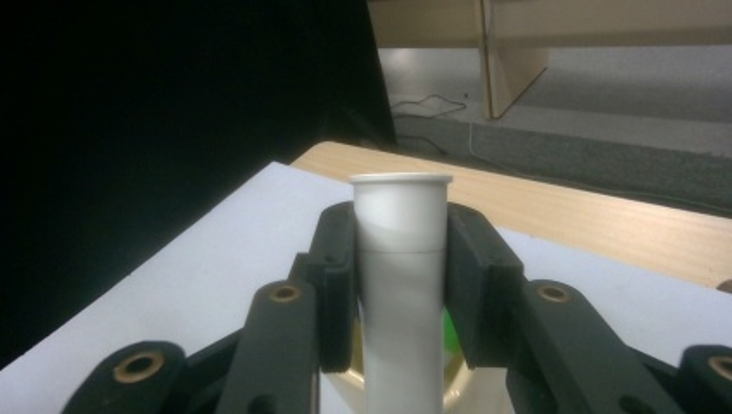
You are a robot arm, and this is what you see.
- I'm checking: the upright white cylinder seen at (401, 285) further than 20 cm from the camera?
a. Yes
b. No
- b
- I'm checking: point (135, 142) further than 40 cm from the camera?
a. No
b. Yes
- b
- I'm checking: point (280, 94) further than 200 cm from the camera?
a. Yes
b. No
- b
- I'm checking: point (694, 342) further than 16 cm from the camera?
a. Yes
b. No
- a
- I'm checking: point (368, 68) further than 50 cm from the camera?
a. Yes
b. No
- a
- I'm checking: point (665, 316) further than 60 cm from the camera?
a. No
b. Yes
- a
